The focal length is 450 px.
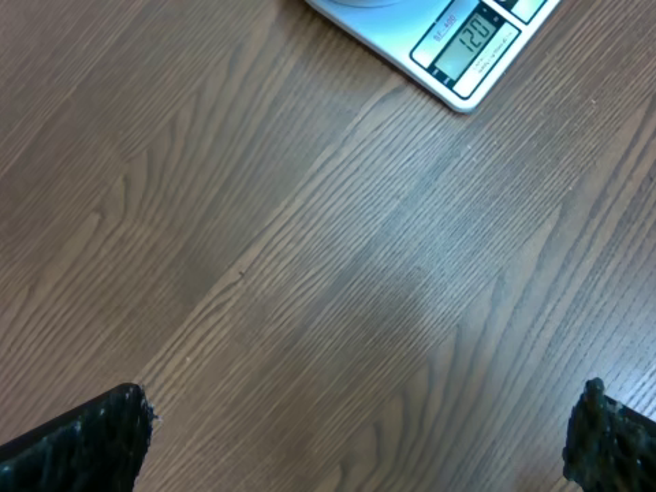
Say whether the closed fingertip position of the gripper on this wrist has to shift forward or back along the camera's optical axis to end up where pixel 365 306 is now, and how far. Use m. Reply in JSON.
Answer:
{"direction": "forward", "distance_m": 0.242}

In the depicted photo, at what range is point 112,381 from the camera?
36.7 cm

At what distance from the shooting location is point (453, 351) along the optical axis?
32.2 cm

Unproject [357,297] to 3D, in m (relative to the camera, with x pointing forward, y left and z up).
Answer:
(0.339, -0.023, -0.039)

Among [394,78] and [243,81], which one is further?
[243,81]

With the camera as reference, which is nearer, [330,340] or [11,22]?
[330,340]

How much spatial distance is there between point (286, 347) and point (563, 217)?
0.757ft

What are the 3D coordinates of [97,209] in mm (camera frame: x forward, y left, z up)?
(384, 191, 30)

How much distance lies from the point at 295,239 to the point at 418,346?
0.408ft

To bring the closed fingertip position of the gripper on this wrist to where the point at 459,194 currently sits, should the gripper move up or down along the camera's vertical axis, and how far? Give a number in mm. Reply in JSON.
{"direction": "up", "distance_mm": 73}

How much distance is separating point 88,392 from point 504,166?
37.5 centimetres

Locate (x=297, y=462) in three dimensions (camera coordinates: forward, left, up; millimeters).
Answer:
(335, 23, -163)

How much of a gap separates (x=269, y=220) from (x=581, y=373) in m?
0.259

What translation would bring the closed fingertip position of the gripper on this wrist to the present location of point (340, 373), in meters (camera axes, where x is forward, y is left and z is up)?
(0.241, -0.004, -0.063)

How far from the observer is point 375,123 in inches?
13.67

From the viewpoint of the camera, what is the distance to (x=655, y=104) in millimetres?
311

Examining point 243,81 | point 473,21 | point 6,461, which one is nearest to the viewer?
point 6,461

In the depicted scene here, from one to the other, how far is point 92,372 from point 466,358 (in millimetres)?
297

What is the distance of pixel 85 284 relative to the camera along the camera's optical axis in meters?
0.380

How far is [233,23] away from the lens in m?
0.377

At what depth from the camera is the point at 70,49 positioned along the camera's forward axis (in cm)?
40.3

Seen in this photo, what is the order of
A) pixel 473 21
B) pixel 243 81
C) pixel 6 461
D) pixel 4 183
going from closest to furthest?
1. pixel 6 461
2. pixel 473 21
3. pixel 243 81
4. pixel 4 183

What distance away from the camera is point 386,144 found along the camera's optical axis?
344 millimetres

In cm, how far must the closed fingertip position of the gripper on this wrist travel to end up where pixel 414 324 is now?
24.2

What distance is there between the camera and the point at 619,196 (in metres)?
0.310

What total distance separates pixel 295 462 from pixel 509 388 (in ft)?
0.552
